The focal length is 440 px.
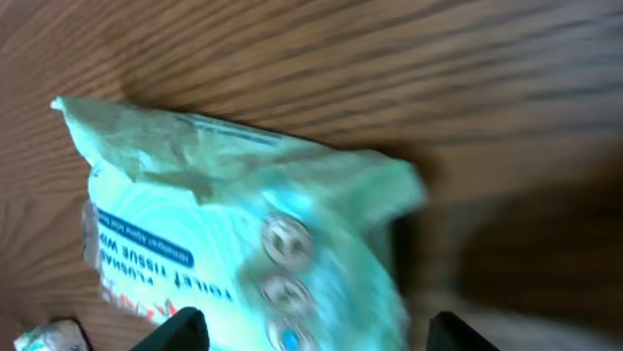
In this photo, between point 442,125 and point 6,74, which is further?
point 6,74

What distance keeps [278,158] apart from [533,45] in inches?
2.56

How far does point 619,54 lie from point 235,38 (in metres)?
0.090

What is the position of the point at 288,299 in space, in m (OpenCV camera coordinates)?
(-0.006, 0.029, 0.104)

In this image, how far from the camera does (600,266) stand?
0.082m

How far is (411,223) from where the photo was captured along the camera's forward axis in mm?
106

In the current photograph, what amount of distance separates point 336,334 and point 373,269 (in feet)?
0.058

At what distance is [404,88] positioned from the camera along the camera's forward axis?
0.312 feet

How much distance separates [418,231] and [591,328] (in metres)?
0.040

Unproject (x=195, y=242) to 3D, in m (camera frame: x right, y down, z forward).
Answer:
(-0.031, 0.018, 0.119)

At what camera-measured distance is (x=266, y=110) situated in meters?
0.123

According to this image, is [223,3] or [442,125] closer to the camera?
[442,125]

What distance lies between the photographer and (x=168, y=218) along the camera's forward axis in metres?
0.123

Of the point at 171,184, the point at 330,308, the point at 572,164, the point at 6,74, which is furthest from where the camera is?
the point at 6,74

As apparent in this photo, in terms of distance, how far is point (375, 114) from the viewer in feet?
0.334

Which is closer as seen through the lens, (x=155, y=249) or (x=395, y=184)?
(x=395, y=184)

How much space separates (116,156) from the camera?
0.130m

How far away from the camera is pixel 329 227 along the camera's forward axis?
0.096m

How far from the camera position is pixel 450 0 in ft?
0.274

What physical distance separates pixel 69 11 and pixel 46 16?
0.020 metres

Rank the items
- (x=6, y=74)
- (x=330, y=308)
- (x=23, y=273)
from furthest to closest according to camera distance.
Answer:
(x=23, y=273) → (x=6, y=74) → (x=330, y=308)

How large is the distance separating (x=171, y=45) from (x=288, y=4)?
0.166 ft

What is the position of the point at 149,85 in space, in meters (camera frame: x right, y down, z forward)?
(-0.057, -0.032, 0.154)
